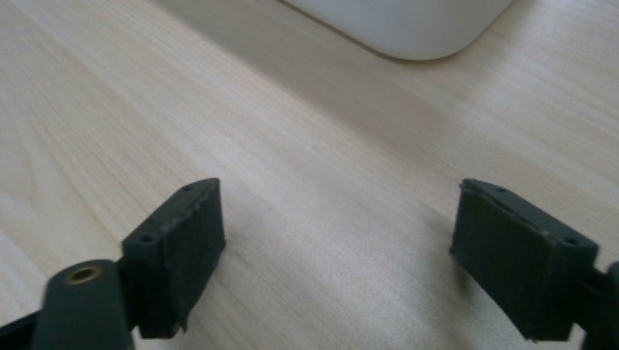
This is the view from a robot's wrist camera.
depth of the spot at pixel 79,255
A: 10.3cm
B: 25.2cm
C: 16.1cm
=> A
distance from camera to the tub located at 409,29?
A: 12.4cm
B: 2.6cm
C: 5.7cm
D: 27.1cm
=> A
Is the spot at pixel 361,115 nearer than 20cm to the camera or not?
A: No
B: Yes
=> B
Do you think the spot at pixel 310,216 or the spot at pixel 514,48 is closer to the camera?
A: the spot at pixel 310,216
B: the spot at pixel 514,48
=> A
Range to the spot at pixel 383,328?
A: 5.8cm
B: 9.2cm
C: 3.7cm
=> B
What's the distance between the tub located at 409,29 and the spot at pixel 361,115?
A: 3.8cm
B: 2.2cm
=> A
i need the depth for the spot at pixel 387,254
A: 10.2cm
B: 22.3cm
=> A
